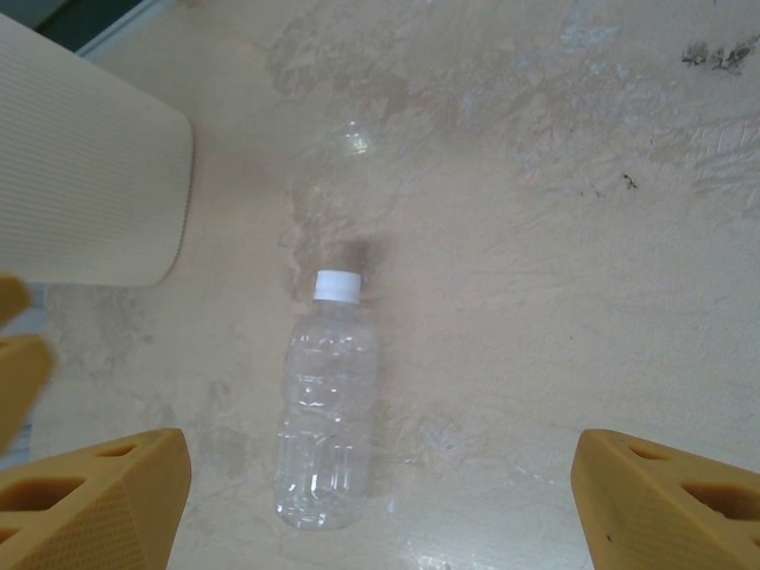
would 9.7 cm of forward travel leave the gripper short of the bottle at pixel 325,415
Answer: yes
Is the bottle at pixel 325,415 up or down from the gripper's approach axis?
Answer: Move the gripper down.
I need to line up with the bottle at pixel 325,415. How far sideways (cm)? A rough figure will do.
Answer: It's 4 cm left.
